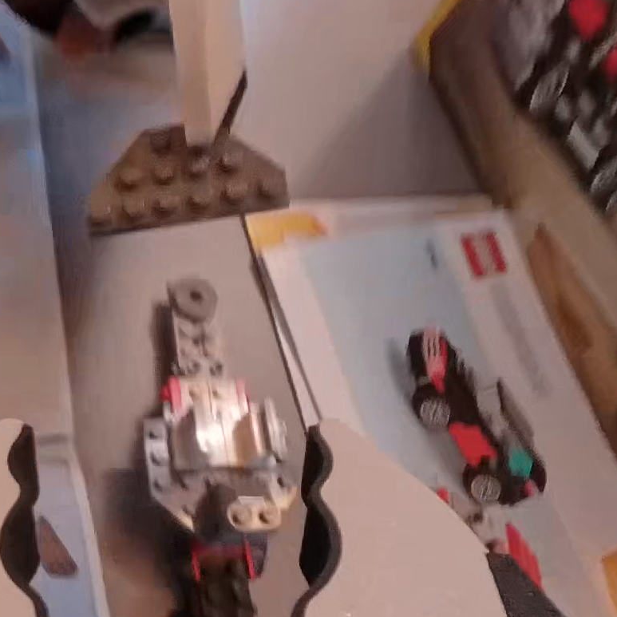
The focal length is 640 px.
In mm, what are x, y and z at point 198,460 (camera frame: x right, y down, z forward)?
(-32, 45, 179)

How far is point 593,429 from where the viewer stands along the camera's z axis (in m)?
0.294

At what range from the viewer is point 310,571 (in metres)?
0.101

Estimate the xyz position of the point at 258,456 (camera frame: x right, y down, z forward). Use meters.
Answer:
(-0.015, 0.045, 0.185)

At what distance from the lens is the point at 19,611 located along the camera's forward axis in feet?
0.226

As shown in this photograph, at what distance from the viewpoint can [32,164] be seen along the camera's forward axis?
0.231 m

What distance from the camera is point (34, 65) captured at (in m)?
0.252

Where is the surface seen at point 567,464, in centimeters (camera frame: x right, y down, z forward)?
(10.2, 6.8, 27.9)

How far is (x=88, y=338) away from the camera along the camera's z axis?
0.210m

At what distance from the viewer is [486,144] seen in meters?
0.332

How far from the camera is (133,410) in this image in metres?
0.205

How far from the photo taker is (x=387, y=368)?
10.23 inches
